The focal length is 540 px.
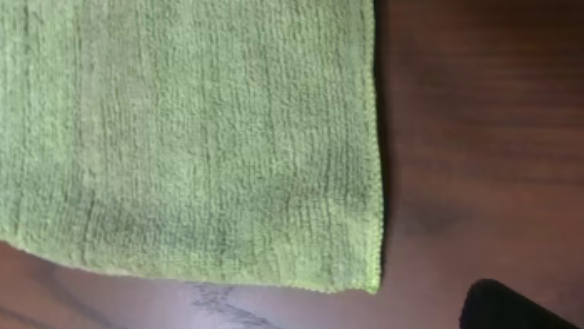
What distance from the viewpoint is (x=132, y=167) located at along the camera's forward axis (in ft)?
0.81

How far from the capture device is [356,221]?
0.22 meters

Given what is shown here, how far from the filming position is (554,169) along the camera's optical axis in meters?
0.21

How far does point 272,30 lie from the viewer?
0.23m

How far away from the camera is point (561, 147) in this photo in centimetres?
20.7

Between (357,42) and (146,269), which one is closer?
(357,42)

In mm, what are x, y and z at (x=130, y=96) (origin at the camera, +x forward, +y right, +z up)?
(245, -76, 32)

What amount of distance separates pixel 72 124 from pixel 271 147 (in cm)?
10.2

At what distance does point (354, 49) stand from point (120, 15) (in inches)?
4.39

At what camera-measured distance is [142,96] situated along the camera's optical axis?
9.61 inches

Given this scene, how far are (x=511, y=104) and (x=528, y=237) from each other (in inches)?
1.90

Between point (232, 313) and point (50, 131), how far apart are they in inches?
4.92

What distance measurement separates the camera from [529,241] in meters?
0.21

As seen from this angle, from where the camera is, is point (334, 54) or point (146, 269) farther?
point (146, 269)

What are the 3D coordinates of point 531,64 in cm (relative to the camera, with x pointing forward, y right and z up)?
(20.8, 8.5, 3.7)

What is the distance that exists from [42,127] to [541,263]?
0.22 m

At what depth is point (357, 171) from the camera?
21.9 cm

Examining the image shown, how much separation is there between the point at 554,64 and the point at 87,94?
0.648ft

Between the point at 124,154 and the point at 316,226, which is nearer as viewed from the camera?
the point at 316,226

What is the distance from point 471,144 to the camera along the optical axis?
0.701ft

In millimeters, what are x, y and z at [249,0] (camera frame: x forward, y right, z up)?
(231, -19, 71)
